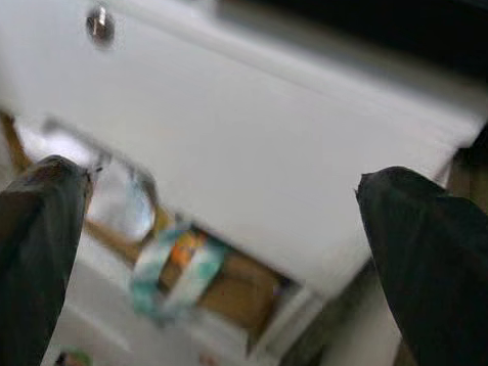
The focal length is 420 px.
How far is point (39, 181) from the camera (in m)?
0.080
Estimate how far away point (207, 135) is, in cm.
26.9
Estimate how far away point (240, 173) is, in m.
0.274
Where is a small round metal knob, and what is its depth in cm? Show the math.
Pixel: (101, 25)
Endpoints: (100, 5), (100, 46)
Span in pixels = 46 − 5 = 41 px
Real span ≈ 2.6 cm
Depth = focal length × real span / span in pixels = 420 × 2.6 / 41 = 26.6 cm
